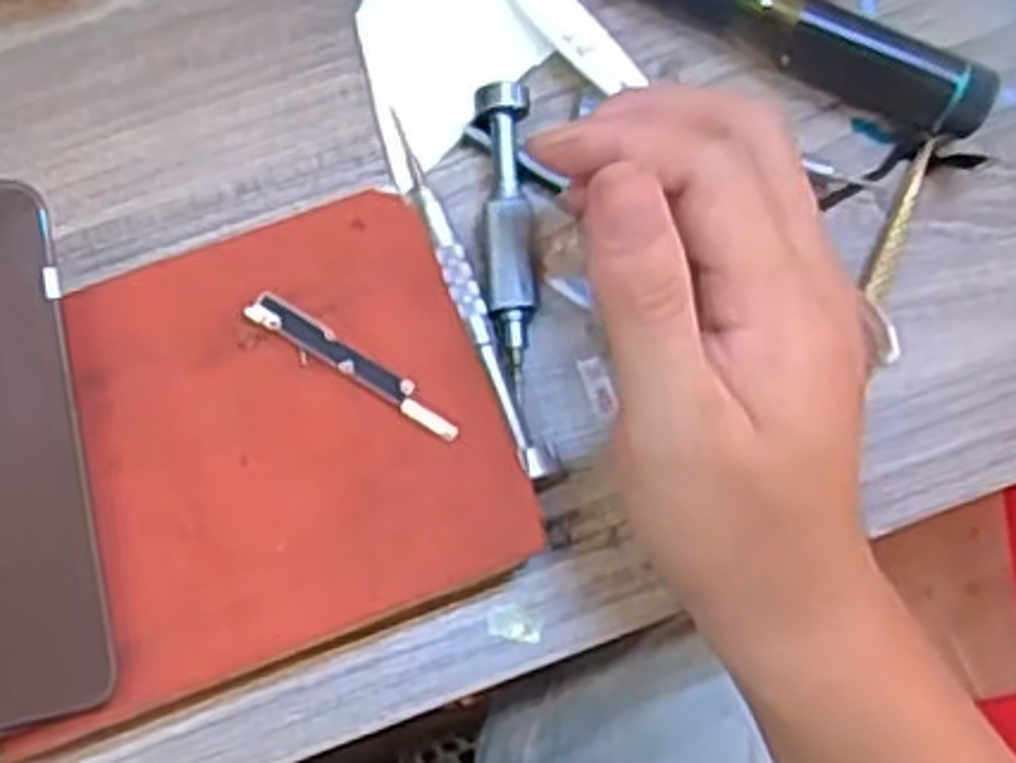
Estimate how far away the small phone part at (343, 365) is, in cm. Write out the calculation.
Endpoints: (251, 302), (459, 431)
True size ≈ 6.8 cm
Size in pixels = √((459 - 251)² + (431 - 302)²) = 245 px
Focal length ≈ 1360 px
Depth = focal length × true size / size in pixels = 1360 × 6.8 / 245 = 37.7 cm
